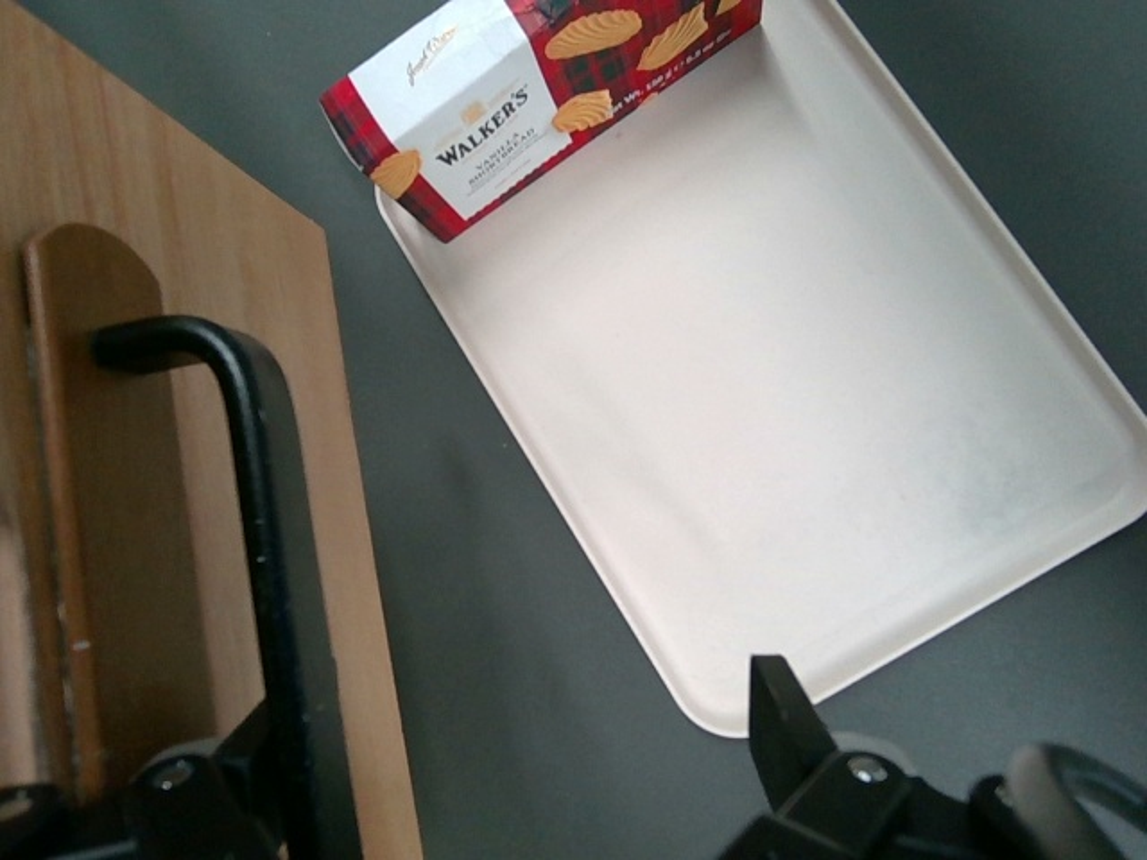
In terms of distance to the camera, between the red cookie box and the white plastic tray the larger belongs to the white plastic tray.
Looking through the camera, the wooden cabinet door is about 154mm away.
